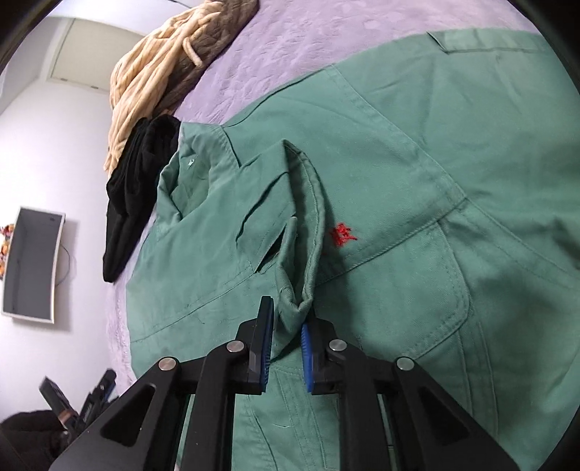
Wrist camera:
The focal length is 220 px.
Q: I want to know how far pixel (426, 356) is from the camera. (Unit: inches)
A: 3.1 in from the camera.
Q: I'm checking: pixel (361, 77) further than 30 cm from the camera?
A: No
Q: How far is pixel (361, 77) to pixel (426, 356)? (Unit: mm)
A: Close to 170 mm.
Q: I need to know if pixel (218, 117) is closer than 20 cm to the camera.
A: No
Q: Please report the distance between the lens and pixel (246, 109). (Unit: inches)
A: Roughly 7.4 in from the viewpoint.
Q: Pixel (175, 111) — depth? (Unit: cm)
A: Roughly 42.2 cm.
